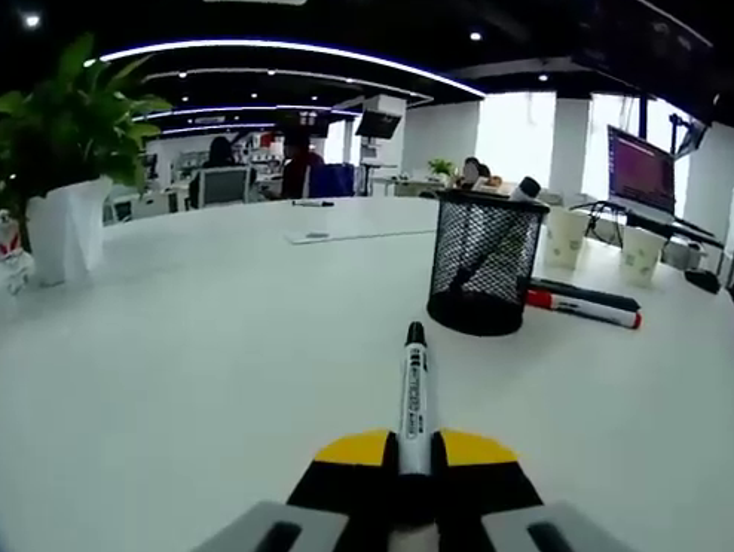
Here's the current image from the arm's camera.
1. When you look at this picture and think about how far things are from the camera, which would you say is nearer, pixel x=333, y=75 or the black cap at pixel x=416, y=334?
black cap at pixel x=416, y=334
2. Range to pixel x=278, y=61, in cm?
423.1
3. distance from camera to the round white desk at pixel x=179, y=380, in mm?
156
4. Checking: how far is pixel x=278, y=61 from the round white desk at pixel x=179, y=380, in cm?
565.5
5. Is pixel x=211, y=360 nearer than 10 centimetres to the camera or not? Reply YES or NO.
NO
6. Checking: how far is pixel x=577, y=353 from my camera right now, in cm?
18.7
